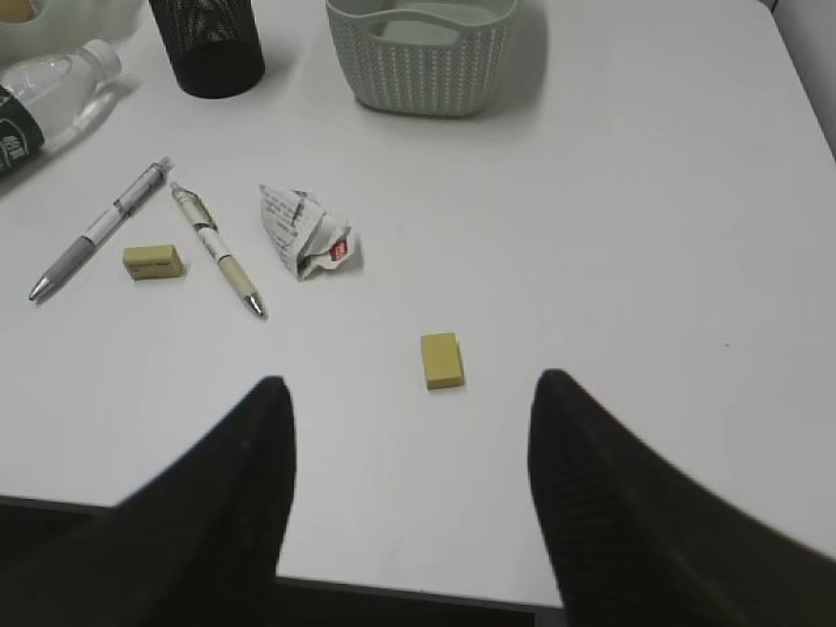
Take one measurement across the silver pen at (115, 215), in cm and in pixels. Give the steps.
True size ~ 14.4 cm
Edges: (31, 300), (170, 161)
Size in the image = sqrt((170 - 31)**2 + (300 - 161)**2) = 197 px
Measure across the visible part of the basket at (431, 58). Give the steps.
True size ~ 13.2 cm
Edges: (338, 58), (508, 58)
Size in the image = 508 - 338 = 170 px
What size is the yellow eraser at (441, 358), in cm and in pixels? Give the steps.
True size ~ 3.2 cm
Edges: (439, 335), (445, 386)
Size in the image = sqrt((445 - 439)**2 + (386 - 335)**2) = 51 px
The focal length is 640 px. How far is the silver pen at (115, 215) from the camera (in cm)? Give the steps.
Distance from the camera = focal length * true size / size in the image = 640 * 14.4 / 197 = 46.8 cm
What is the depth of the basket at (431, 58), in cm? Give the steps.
Distance from the camera = focal length * true size / size in the image = 640 * 13.2 / 170 = 49.7 cm
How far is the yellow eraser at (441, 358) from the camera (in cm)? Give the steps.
Distance from the camera = focal length * true size / size in the image = 640 * 3.2 / 51 = 40.2 cm
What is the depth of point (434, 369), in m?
0.37
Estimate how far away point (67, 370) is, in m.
0.39
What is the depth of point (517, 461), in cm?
34.9
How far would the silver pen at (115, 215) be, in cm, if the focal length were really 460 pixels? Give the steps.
Distance from the camera = focal length * true size / size in the image = 460 * 14.4 / 197 = 33.6 cm
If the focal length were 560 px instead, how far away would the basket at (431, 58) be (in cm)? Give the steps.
Distance from the camera = focal length * true size / size in the image = 560 * 13.2 / 170 = 43.5 cm
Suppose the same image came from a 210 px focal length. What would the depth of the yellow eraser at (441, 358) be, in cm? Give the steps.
Distance from the camera = focal length * true size / size in the image = 210 * 3.2 / 51 = 13.2 cm
